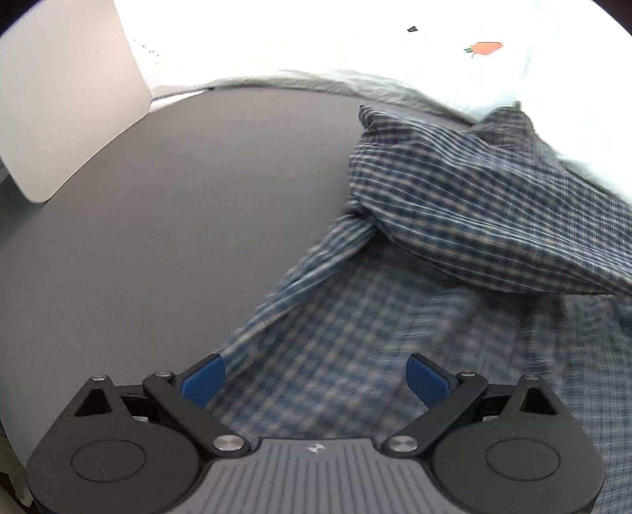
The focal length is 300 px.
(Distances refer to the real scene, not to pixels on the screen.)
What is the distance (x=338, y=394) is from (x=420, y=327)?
0.244ft

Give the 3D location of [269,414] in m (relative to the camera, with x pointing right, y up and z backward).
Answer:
(-0.029, -0.081, -0.178)

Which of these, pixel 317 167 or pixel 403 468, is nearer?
pixel 403 468

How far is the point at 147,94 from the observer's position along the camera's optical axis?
0.51 metres

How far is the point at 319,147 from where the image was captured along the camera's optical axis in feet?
1.19

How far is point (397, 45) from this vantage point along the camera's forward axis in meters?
0.36

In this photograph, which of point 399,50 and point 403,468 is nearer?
point 403,468

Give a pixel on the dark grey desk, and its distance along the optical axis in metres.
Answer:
(157, 237), 0.282 metres

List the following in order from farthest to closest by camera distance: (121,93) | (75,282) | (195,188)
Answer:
(121,93), (195,188), (75,282)

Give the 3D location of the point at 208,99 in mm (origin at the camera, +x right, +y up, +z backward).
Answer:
(-238, 423, -528)

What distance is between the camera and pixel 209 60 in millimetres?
508

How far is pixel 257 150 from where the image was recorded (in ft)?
1.20

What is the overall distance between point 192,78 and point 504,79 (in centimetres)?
68.2

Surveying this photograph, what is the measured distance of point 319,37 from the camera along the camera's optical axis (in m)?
0.41

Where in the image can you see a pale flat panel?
(66,99)

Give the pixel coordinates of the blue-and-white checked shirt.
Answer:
(474, 221)

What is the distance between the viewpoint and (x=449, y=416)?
0.07 meters

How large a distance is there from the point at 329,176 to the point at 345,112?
20.1 cm

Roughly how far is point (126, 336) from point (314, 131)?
362mm

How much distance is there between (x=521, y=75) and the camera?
290 millimetres
